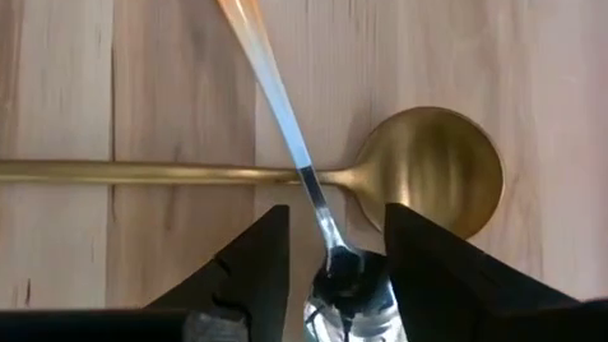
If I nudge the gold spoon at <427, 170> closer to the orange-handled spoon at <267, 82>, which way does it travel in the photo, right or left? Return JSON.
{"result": "left"}
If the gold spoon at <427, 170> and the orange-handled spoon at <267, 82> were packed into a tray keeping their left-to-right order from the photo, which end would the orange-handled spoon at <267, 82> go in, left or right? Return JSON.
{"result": "left"}
